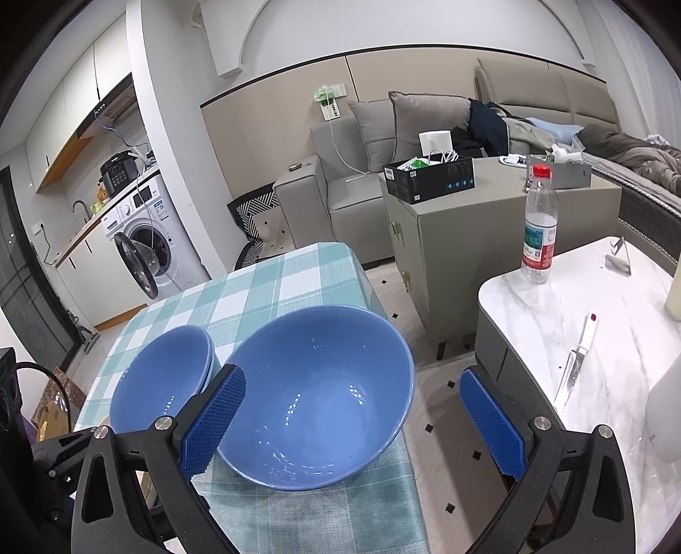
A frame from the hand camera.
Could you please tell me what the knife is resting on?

The white marble-patterned tabletop

Compare the depth of the point at (456, 177) and the marble side table @ (532, 307); which is closer to the camera?

Closer: the marble side table @ (532, 307)

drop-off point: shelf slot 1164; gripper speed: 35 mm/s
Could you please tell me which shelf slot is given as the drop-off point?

Shelf slot 1164

The point at (270, 300) — depth?

I'd say 444 millimeters.

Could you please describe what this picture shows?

A wide-angle view from a gripper shows blue bowls on a checkered tablecloth in a small apartment, with a marble-patterned table, a grey sofa, a bed and a washing machine around it.

Tell me the distance between the camera and the point at (235, 460).

Estimated at 146 millimeters.

Based on this photo, what's the distance between the marble side table @ (532, 307) and the point at (395, 291)?

Straight line: 718 millimeters.

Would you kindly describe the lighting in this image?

Bright and fairly even indoor light

